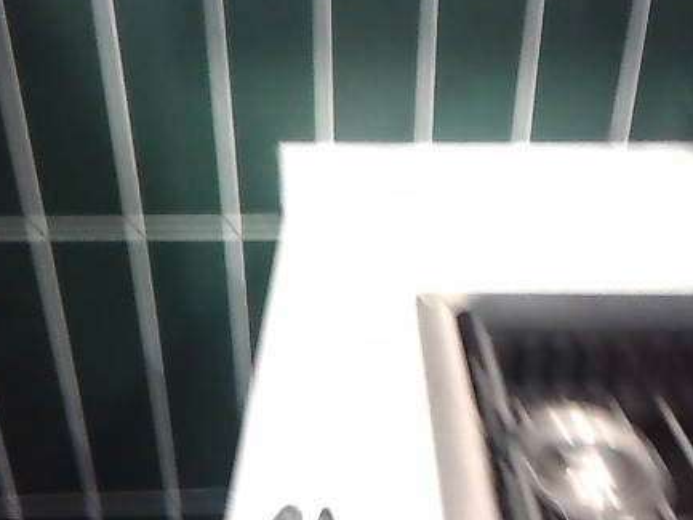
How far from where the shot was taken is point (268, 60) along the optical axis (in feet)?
1.765

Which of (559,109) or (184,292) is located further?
(184,292)

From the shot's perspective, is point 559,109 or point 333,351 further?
point 559,109

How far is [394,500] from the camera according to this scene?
0.316 metres

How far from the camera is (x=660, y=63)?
0.533 m

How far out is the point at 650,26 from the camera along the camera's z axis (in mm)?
523

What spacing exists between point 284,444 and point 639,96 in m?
0.384

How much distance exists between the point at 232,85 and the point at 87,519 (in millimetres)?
453

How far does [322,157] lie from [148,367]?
0.246 meters

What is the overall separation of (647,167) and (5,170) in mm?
495

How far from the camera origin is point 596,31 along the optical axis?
52.5 cm

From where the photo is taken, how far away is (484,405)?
398 millimetres

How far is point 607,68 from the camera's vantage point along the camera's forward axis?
0.536 meters

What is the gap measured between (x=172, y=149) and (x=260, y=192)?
74mm

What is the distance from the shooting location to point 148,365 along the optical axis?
0.645 m

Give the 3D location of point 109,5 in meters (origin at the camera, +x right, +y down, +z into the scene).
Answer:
(-0.168, -0.181, 0.522)

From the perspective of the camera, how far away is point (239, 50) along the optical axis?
1.755 ft

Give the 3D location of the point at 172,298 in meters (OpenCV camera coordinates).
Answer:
(-0.145, 0.032, 0.615)

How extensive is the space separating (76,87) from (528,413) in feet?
1.298

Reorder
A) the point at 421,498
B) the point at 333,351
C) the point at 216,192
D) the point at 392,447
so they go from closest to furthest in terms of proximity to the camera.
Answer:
the point at 421,498
the point at 392,447
the point at 333,351
the point at 216,192

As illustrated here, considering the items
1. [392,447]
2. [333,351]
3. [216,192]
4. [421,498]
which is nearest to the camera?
[421,498]

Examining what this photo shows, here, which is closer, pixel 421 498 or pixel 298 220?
pixel 421 498

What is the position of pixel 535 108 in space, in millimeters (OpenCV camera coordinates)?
(145, -117, 551)
